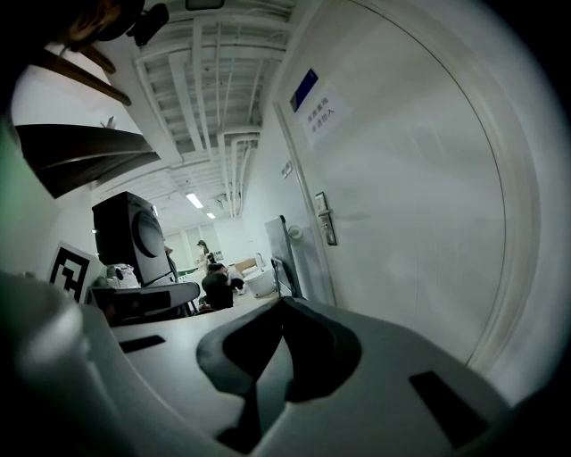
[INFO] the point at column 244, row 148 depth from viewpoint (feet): 5.7
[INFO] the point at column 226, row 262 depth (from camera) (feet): 14.2
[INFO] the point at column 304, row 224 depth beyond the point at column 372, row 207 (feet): 1.9
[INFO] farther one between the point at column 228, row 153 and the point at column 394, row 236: point at column 228, row 153
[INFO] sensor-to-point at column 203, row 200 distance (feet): 11.3
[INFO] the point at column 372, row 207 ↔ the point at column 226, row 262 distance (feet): 15.3
